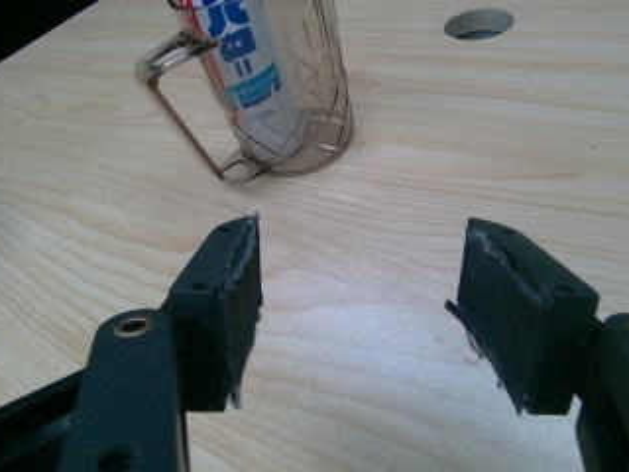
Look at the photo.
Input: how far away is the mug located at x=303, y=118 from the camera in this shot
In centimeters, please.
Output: It's roughly 22.5 centimeters from the lens.
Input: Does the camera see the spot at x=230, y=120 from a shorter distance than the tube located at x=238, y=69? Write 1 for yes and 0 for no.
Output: 0
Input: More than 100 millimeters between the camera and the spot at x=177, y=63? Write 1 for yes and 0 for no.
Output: 1
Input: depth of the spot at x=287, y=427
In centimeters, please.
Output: Looks like 15.9 centimeters.
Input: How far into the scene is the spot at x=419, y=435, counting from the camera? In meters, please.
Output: 0.146 meters.
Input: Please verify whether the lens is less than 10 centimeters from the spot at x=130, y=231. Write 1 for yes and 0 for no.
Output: 0
